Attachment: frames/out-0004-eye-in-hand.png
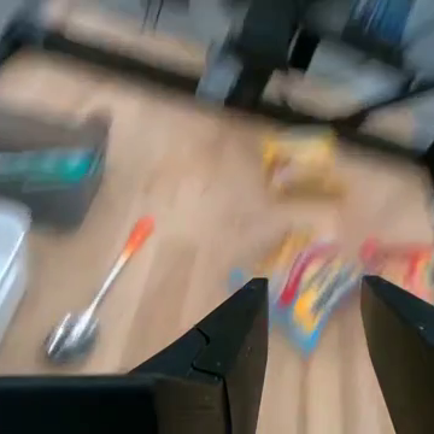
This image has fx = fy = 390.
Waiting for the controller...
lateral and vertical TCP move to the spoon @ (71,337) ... Left by 198 mm and down by 166 mm
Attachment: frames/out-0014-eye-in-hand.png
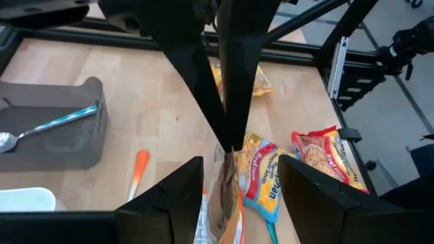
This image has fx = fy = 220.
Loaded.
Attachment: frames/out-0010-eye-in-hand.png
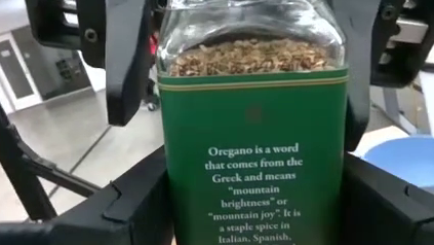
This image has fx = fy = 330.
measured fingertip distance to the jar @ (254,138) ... 36 mm
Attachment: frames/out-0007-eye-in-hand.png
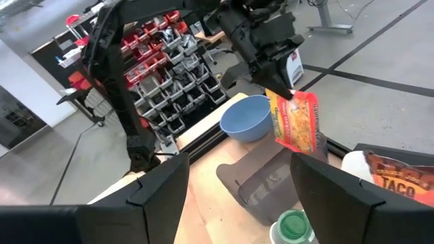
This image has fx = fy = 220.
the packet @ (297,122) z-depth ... 394 mm
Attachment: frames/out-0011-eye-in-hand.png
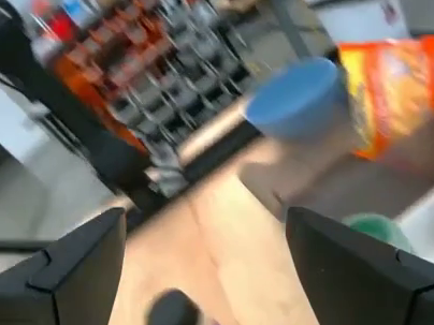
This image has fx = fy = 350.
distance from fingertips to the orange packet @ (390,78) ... 319 mm
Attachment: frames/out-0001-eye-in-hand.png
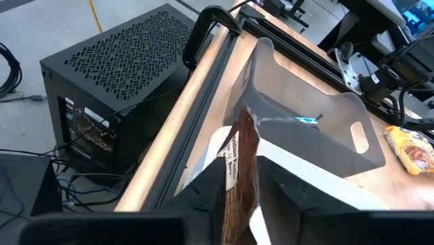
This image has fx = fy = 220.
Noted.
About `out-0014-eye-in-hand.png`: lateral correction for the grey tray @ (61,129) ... Left
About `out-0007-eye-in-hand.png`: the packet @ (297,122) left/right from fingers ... Right by 132 mm
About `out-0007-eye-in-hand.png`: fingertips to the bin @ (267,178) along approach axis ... 304 mm
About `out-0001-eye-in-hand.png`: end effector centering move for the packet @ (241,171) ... Right by 1 mm and down by 4 mm
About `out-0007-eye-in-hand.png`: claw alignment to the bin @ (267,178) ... Right by 95 mm and down by 219 mm
